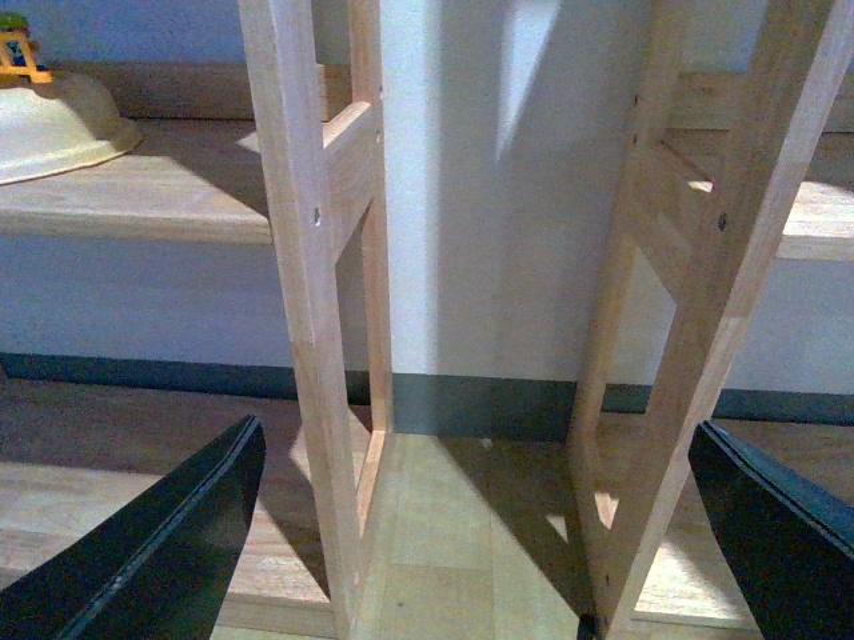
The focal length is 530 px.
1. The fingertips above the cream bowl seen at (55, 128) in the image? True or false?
False.
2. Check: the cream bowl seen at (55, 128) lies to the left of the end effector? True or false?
True.
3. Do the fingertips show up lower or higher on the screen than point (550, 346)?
Lower.
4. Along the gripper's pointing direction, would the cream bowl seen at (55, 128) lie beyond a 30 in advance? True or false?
False.
